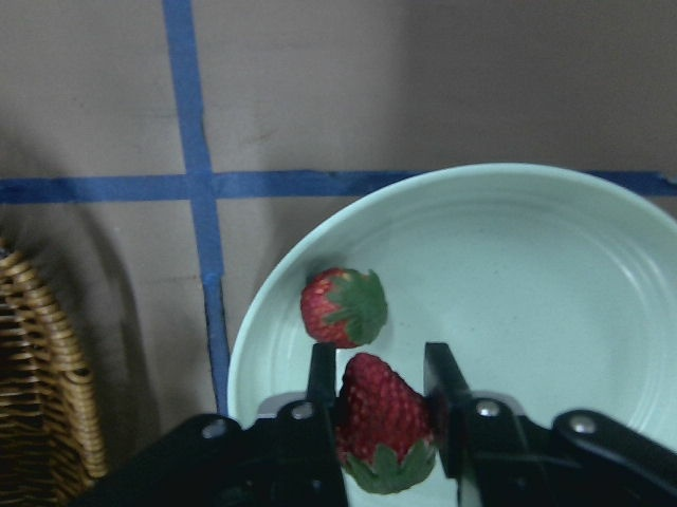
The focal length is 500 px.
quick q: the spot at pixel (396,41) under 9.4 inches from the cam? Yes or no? Yes
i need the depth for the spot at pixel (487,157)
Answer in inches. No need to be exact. ~7 inches
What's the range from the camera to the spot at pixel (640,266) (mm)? ~186 millimeters
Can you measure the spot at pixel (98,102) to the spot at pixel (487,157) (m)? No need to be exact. ~0.14 meters
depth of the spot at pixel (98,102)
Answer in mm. ~177 millimeters
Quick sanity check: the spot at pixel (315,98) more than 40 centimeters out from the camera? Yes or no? No
